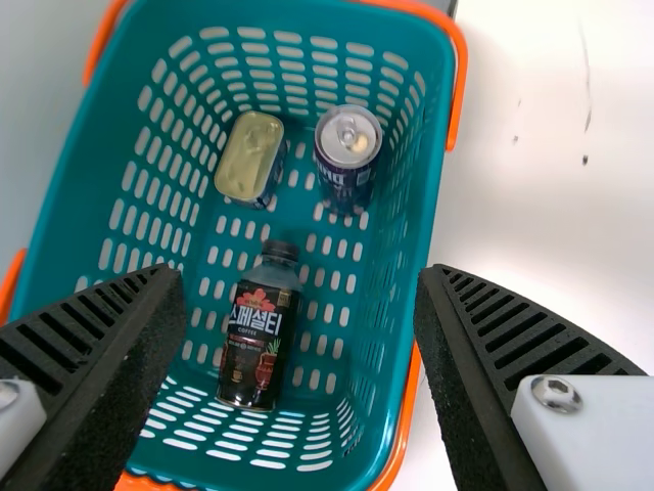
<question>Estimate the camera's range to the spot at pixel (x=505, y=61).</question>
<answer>~0.347 meters.</answer>
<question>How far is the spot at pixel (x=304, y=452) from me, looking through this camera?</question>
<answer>~0.308 meters.</answer>
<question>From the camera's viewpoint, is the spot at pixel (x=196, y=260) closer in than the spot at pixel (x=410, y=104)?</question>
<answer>No.</answer>
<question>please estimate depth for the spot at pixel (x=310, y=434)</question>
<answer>~0.346 meters.</answer>
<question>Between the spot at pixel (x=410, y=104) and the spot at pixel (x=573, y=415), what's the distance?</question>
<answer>~0.349 meters.</answer>
